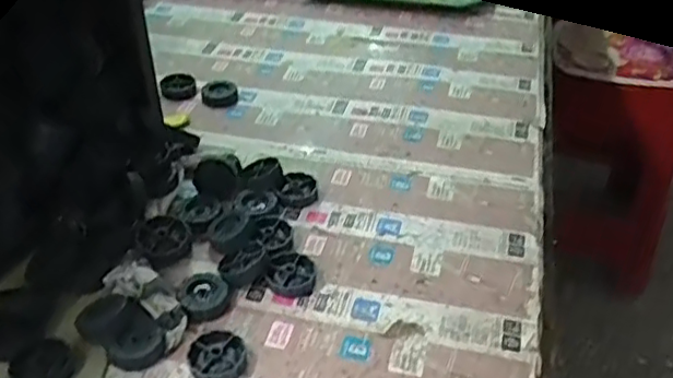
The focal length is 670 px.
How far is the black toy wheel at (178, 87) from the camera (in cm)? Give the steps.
Edges: (159, 87), (196, 87)
Physical size: about 4.0 cm
Size in the image = 196 - 159 = 37 px
Distance = focal length * physical size / size in the image = 670 * 4.0 / 37 = 72.4 cm
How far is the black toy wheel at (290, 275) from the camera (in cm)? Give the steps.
Edges: (265, 275), (316, 275)
Physical size: about 4.0 cm
Size in the image = 316 - 265 = 51 px
Distance = focal length * physical size / size in the image = 670 * 4.0 / 51 = 52.5 cm
